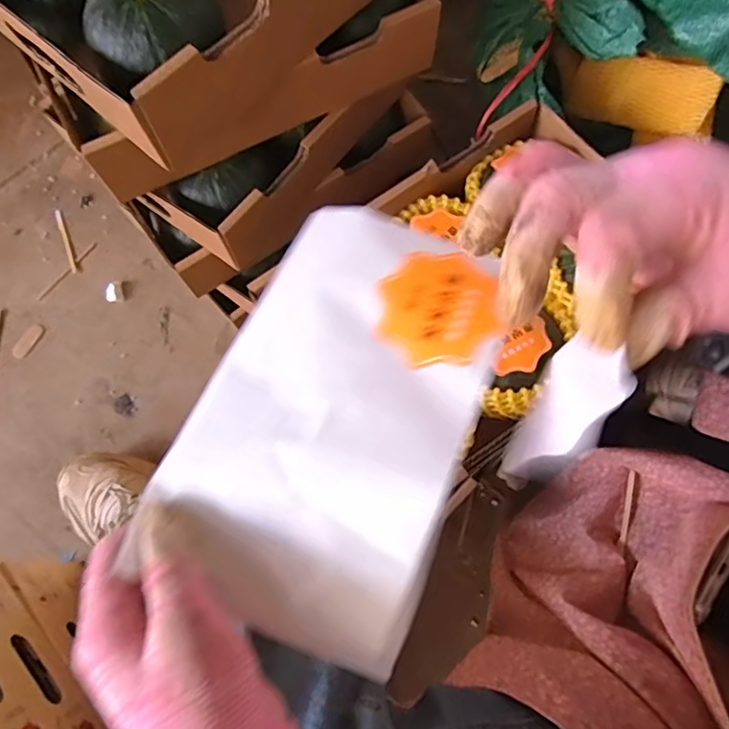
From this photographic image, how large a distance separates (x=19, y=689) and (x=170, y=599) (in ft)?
0.977

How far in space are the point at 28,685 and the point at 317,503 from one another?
33.8 cm

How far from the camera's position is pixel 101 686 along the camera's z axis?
0.219 metres

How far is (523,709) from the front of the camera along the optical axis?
1.184 ft

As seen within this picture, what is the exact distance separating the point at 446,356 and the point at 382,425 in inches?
1.70

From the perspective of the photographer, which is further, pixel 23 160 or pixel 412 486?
pixel 23 160

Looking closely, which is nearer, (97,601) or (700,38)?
(97,601)

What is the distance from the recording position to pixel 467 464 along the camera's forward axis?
41.3cm

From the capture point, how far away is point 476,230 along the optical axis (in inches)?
8.34

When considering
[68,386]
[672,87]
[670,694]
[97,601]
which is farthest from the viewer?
[68,386]

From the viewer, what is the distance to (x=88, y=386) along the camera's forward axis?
2.284 feet

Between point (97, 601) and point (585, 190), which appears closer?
point (585, 190)

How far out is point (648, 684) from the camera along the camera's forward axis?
0.388 m

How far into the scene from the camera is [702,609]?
1.172ft

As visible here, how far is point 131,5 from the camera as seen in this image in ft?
1.119

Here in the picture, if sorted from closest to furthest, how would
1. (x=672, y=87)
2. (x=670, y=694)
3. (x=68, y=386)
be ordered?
1. (x=670, y=694)
2. (x=672, y=87)
3. (x=68, y=386)

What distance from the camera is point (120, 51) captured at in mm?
348

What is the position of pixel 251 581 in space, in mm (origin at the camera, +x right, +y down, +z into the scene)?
(-52, 100, 256)

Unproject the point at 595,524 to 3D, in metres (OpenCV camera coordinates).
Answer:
(0.223, 0.154, 0.540)

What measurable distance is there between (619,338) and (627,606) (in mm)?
389

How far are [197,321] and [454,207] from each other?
1.276 feet

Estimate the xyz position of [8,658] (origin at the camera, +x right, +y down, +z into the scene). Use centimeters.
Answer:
(-27.4, 22.6, 43.0)

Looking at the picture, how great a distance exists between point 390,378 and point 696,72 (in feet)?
1.614
